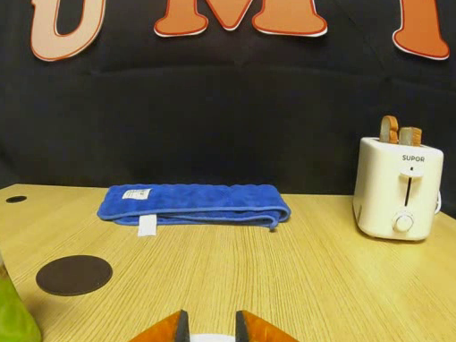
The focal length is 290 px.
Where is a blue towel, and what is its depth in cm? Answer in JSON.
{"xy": [183, 203], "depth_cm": 58.1}
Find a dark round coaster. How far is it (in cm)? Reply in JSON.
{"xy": [72, 275], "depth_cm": 32.5}
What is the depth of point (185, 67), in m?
0.628
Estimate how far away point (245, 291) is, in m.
0.307
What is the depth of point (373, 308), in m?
0.245
